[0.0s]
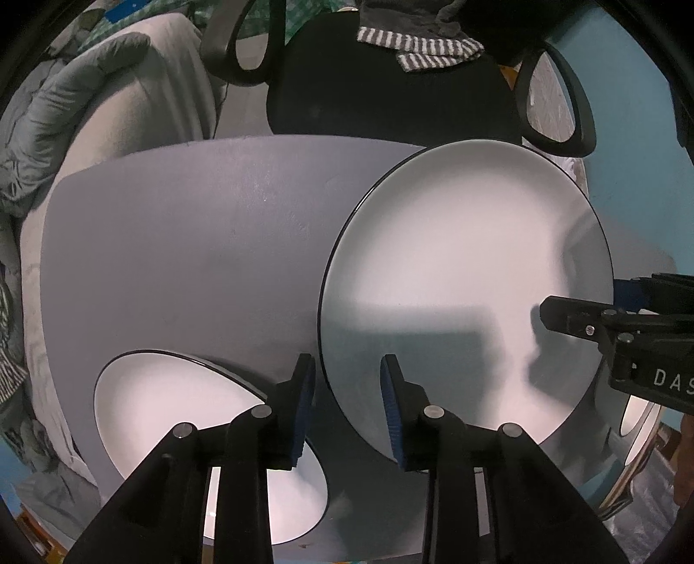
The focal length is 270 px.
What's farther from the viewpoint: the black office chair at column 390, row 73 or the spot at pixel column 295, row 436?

The black office chair at column 390, row 73.

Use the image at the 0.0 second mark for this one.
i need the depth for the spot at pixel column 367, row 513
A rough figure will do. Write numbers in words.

Sixteen centimetres.

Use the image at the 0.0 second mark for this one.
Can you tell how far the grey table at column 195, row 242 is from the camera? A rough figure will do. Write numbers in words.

Fourteen centimetres.

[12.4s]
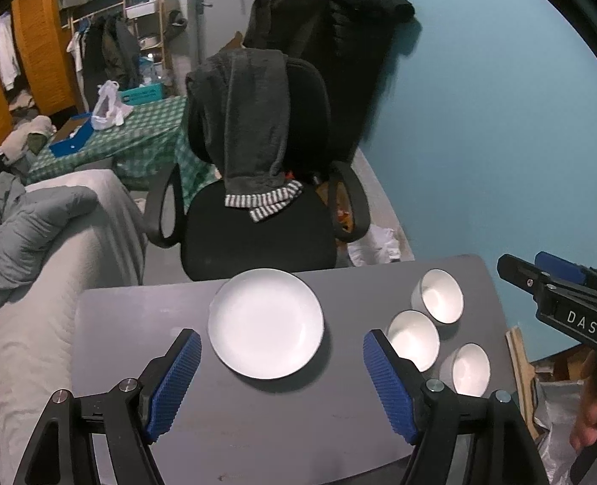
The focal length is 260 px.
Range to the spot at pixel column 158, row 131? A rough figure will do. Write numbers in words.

One hundred sixteen centimetres.

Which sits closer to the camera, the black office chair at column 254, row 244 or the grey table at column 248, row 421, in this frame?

The grey table.

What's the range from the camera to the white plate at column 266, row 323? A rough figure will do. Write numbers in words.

Forty centimetres.

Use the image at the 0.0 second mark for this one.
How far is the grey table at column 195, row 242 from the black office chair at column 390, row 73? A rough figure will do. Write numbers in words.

Forty-four centimetres.

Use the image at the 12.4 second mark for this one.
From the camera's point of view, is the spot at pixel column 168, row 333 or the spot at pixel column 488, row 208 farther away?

The spot at pixel column 488, row 208.

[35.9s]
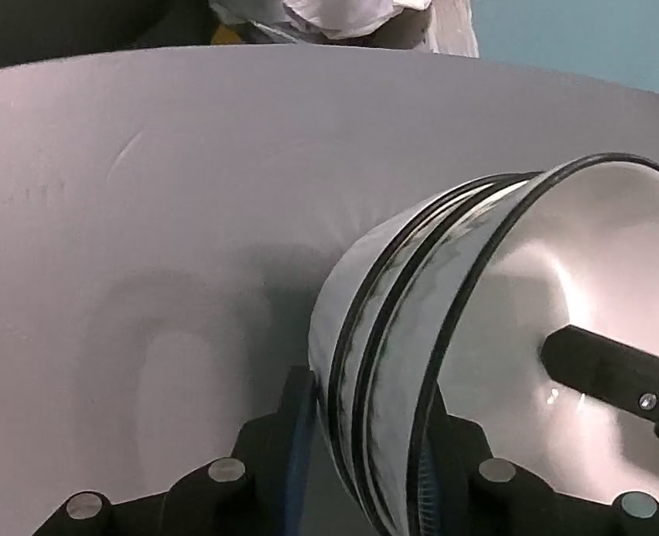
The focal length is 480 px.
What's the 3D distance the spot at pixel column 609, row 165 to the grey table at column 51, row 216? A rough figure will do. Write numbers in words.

Fifteen centimetres.

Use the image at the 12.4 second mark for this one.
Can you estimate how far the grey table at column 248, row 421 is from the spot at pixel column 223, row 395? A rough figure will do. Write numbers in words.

Six centimetres.

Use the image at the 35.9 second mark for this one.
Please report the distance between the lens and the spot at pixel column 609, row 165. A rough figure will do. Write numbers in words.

Eight centimetres.

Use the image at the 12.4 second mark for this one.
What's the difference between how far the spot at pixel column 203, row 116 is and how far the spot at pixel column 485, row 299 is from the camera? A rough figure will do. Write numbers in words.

Sixteen centimetres.

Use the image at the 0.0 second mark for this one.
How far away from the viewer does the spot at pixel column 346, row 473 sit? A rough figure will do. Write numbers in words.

Sixteen centimetres.

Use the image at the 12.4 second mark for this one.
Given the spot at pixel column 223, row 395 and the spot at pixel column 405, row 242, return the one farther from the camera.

The spot at pixel column 405, row 242.

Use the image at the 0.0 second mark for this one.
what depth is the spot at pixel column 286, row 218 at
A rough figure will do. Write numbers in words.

Fourteen centimetres.

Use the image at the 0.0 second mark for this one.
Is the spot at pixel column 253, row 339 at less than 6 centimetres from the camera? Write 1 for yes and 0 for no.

0

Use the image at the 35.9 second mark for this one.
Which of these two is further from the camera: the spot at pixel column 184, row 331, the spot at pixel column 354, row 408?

The spot at pixel column 184, row 331.

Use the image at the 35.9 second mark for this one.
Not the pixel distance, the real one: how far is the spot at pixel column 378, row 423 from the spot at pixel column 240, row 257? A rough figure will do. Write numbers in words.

Nine centimetres.

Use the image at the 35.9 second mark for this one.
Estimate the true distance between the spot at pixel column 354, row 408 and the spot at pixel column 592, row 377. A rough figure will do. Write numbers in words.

Seven centimetres.

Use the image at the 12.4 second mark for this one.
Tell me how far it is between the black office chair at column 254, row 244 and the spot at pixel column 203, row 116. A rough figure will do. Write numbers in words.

Forty-two centimetres.

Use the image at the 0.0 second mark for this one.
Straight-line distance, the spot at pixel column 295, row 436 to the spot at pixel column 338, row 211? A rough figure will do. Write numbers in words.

Twelve centimetres.

